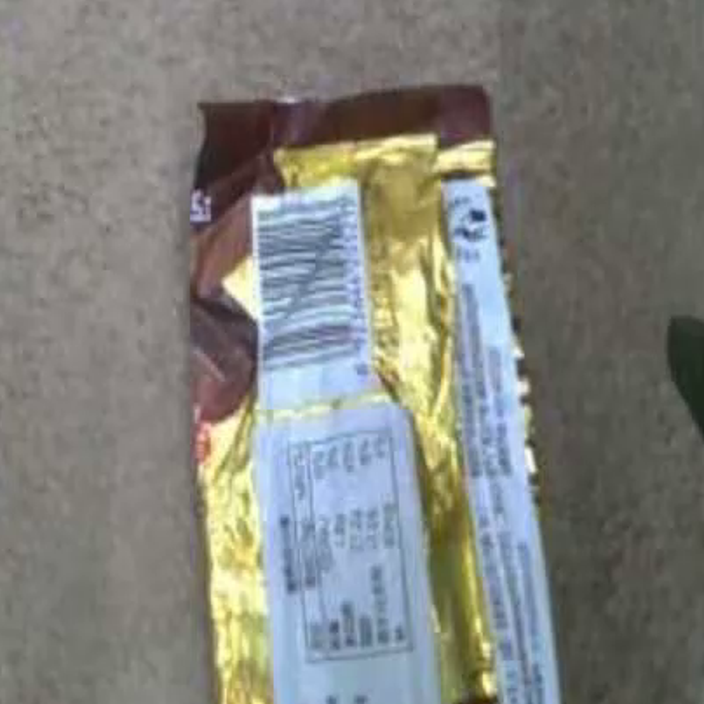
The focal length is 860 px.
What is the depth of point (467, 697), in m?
0.160
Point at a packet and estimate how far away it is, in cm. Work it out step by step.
Location: (380, 607)
Edges: (202, 506), (532, 482)
Apparent size = √((532 - 202)² + (506 - 482)²) = 331 px
True size ≈ 6.7 cm
Distance from the camera = focal length · true size / apparent size = 860 · 6.7 / 331 = 17.4 cm
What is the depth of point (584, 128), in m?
0.202
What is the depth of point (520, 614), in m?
0.165
